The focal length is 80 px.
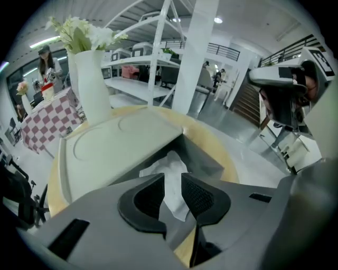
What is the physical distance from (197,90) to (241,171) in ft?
4.779

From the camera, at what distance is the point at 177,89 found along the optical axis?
1.049m

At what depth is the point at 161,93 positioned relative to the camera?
1.040 metres

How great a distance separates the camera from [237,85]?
6.327 ft

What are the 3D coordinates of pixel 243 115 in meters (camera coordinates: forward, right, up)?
(2.211, 2.550, 0.643)

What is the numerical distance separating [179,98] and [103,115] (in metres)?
1.084

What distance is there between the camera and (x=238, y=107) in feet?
7.304

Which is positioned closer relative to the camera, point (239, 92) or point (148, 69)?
point (148, 69)

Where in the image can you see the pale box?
(116, 153)

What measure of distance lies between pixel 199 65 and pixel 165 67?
0.572 m

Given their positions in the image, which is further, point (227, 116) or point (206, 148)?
point (227, 116)

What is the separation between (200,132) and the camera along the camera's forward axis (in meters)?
0.335

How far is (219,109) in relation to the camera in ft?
6.916

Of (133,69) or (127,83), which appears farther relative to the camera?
(133,69)

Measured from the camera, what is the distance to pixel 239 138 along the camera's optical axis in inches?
45.84

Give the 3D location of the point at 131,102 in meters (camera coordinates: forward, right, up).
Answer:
(1.683, -0.927, 0.748)

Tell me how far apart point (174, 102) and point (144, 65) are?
1.250 m

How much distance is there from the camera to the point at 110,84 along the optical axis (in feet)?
3.765
